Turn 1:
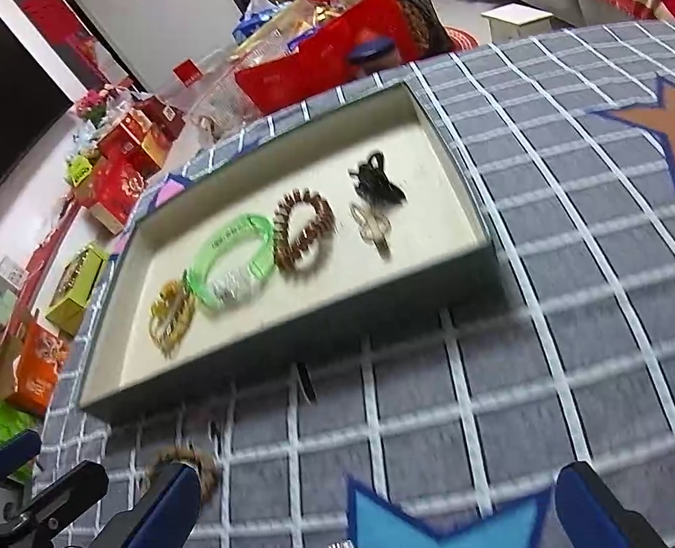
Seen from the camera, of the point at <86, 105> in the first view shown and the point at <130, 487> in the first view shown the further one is the point at <86, 105> in the first view shown.
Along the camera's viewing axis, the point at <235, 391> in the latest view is 237 millimetres out.
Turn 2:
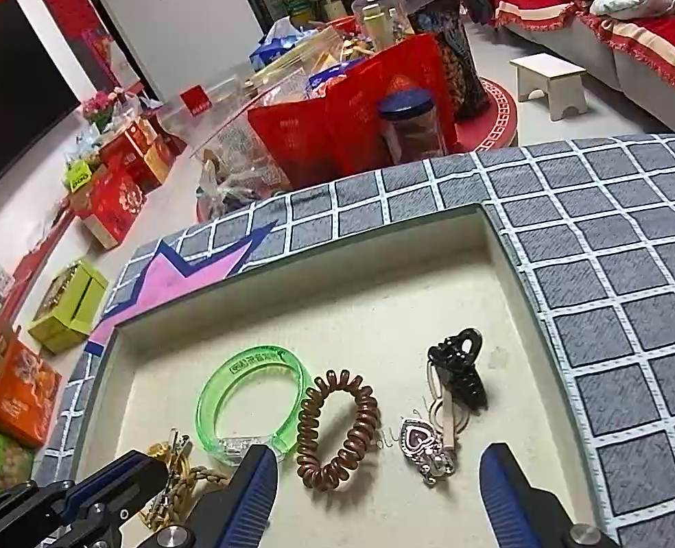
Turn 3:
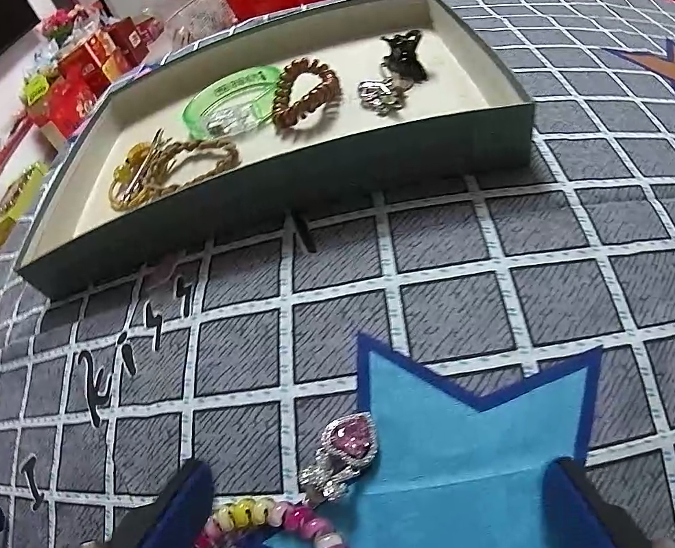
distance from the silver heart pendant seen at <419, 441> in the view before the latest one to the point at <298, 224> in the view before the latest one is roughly 234 millimetres
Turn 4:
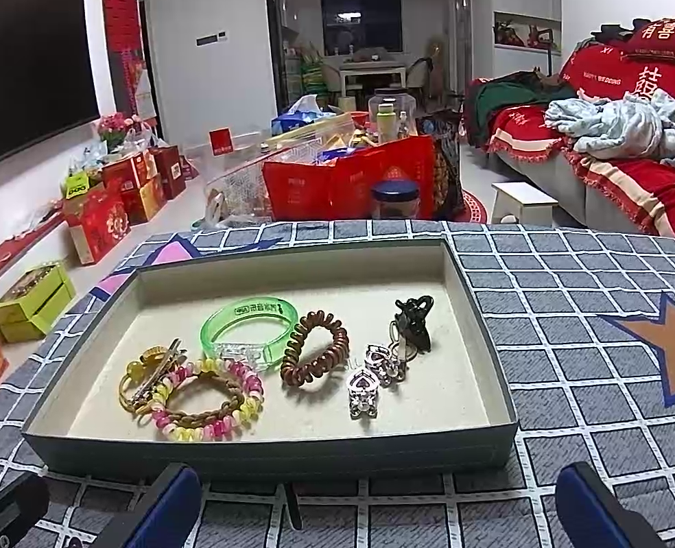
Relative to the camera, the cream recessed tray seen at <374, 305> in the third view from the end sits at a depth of 260 millimetres.
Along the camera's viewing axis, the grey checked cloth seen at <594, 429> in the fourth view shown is 200 millimetres out.
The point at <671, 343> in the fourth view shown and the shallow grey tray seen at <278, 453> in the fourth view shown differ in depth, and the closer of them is the shallow grey tray seen at <278, 453> in the fourth view shown.
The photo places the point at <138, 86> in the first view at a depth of 4160 millimetres.
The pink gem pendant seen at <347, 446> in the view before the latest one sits 124 millimetres from the camera.
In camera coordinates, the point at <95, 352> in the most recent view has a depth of 297 millimetres.
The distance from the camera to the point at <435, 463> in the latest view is 185 millimetres.
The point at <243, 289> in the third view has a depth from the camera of 181 millimetres.
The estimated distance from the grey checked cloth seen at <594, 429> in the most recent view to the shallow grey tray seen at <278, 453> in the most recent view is 179 millimetres.
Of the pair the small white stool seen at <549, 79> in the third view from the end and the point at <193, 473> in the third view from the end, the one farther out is the small white stool seen at <549, 79> in the third view from the end.
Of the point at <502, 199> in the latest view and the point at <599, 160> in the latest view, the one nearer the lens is the point at <599, 160> in the latest view.
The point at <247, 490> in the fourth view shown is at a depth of 196 millimetres.
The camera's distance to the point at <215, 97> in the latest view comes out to 4440 millimetres.
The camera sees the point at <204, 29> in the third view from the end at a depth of 3896 millimetres.
